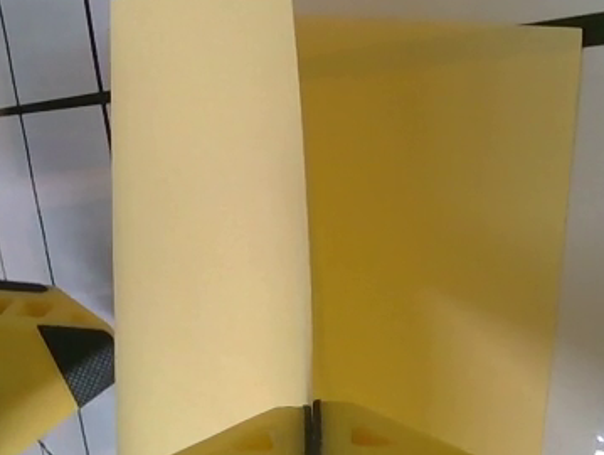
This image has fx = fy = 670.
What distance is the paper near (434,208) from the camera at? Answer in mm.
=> 110 mm.
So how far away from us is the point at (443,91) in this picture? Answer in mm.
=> 103 mm.
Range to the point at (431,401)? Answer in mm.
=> 122 mm.
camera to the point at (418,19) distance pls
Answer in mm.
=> 103 mm.
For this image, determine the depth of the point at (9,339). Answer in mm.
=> 192 mm.
